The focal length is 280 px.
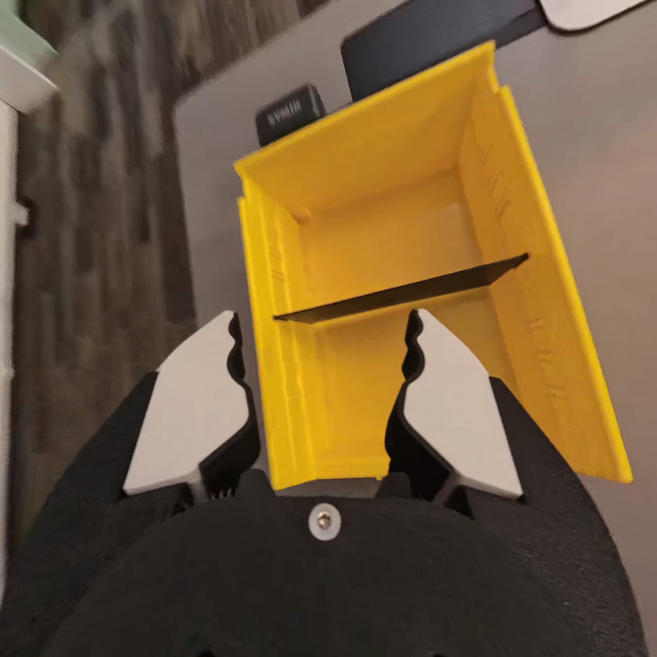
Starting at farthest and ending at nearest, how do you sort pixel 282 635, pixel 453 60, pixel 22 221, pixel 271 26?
pixel 22 221 > pixel 271 26 > pixel 453 60 > pixel 282 635

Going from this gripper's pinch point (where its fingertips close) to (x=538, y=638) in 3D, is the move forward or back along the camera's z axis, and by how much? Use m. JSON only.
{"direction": "back", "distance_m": 0.106}

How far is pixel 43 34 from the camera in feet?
7.223

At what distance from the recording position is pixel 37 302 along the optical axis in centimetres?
181.6

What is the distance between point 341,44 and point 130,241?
166.5cm

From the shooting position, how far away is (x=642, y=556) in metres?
0.210

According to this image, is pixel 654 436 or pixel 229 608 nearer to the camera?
pixel 229 608

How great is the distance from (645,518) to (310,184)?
15.75 inches

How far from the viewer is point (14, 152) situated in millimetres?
2079

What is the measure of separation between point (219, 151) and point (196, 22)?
1953mm

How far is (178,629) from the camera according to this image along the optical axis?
1.50 inches

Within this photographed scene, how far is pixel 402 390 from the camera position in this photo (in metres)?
0.082

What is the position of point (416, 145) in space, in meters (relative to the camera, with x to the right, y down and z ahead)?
(0.082, -0.169, 0.255)

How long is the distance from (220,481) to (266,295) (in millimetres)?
194

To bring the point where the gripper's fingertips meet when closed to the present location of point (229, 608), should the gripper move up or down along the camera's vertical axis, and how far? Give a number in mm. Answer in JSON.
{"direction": "down", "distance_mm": 49}

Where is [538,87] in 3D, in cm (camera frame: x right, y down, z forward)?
(20.1, -23.1, 26.4)

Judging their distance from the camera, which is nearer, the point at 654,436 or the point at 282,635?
the point at 282,635

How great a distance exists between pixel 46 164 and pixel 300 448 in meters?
2.936

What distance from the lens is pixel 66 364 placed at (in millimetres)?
1640

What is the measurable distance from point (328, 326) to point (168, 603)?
0.276 meters

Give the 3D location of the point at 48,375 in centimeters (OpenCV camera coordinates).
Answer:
(-172.2, 28.7, 169.2)

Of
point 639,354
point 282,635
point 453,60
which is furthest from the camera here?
point 639,354

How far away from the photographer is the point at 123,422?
0.232 ft

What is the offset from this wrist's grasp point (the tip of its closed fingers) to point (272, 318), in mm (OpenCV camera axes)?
(-48, 0, 102)

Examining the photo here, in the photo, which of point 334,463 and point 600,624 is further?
point 334,463

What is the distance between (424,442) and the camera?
0.067 metres

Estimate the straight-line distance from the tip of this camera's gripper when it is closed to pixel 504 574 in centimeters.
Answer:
11.5
